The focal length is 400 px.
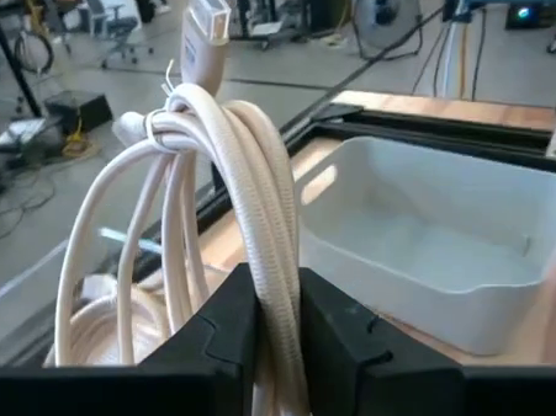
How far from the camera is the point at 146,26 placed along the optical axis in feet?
16.341

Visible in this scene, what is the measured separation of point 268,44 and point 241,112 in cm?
430.8

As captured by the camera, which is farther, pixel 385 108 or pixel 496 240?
pixel 385 108

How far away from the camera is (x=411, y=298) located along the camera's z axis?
30.0 centimetres

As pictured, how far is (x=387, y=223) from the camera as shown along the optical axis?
420 millimetres

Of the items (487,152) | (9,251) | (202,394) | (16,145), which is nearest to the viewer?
(202,394)

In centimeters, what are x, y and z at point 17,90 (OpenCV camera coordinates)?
(-214.8, -97.6, 309.4)

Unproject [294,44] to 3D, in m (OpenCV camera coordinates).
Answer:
(0.147, -1.612, 3.991)

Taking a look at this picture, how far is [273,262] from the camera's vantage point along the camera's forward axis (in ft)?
0.292

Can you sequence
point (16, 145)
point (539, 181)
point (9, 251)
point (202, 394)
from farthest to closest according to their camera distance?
point (16, 145) → point (9, 251) → point (539, 181) → point (202, 394)

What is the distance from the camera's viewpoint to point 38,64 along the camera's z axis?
9.257 feet

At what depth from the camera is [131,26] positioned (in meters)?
4.463

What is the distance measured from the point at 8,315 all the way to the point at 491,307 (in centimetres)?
174.1

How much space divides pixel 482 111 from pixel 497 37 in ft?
11.401

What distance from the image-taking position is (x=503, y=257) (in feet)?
1.206

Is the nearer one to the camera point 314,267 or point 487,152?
point 314,267

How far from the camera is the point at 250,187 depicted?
0.094m

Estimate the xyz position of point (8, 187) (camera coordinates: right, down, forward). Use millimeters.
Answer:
(-1690, -129, 2332)

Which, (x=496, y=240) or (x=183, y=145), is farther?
(x=496, y=240)

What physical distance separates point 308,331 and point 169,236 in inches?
2.79

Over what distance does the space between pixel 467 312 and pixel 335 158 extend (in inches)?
7.32

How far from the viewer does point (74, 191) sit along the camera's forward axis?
221.5 cm

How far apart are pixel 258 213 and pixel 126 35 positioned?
16.661 ft
